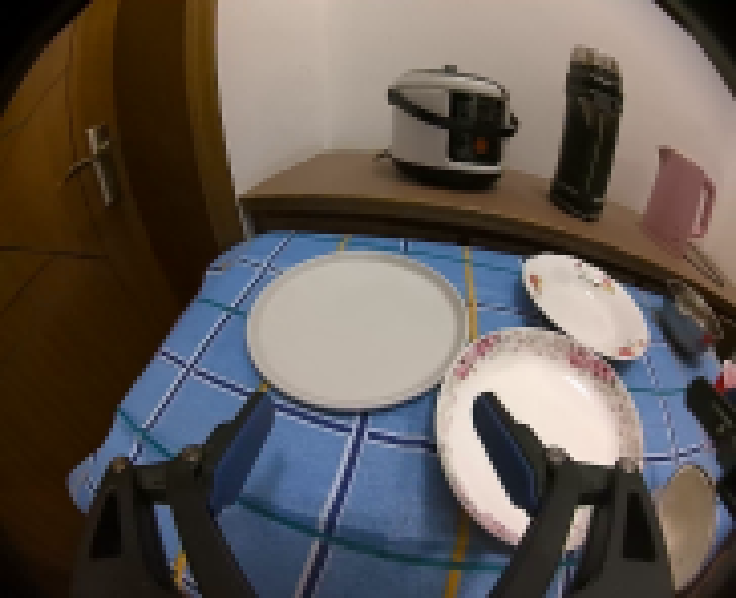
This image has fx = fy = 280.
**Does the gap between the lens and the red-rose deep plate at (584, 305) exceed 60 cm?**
no

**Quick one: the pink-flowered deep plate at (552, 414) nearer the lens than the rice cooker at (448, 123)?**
yes

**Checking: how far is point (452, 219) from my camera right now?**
roughly 36.7 cm

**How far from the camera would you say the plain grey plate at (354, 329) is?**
roughly 24.9 cm

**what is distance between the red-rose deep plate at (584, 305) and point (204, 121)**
roughly 55.9 cm

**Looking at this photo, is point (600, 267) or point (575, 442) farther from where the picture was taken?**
point (600, 267)

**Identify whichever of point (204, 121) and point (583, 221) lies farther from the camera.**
point (583, 221)

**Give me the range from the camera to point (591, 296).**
roughly 27.8 cm

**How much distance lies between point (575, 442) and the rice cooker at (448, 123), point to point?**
roughly 41.4 cm

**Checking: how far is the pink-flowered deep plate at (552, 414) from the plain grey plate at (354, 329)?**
roughly 18.2 cm

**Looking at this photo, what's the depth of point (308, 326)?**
roughly 25.1 cm

